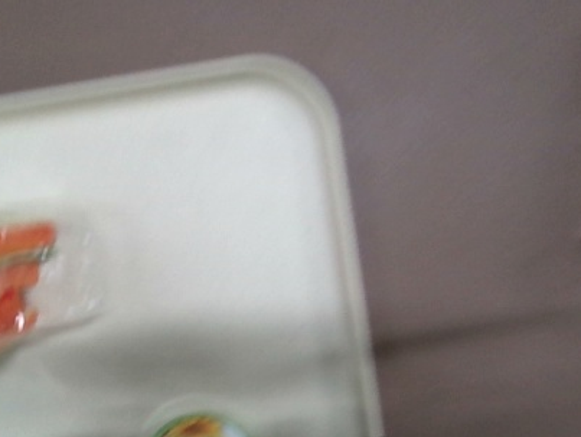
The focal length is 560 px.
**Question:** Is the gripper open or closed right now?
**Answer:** Can't tell; no gripper is visible.

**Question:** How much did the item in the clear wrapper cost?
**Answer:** The photo can't tell me that.

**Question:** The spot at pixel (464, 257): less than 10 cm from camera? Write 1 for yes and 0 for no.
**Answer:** 0

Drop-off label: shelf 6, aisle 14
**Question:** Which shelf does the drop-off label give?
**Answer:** The label gives shelf 6.

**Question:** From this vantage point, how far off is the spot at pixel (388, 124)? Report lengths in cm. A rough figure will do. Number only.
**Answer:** 25

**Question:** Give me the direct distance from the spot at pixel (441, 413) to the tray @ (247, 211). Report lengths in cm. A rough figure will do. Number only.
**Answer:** 12

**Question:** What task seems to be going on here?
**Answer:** It may involve picking up or placing small items on a white tray, though the photo doesn't make the task certain.

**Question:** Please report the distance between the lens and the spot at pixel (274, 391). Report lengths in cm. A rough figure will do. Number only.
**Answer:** 24

